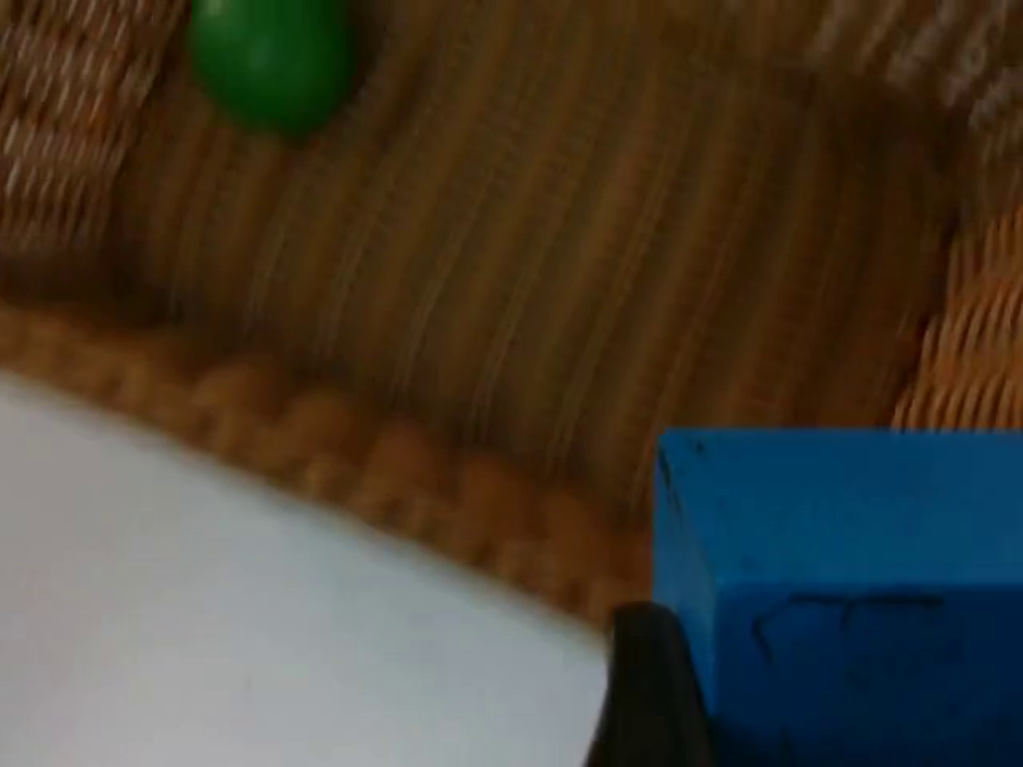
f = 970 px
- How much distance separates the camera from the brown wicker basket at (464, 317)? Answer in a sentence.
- I'd estimate 28.4 centimetres.
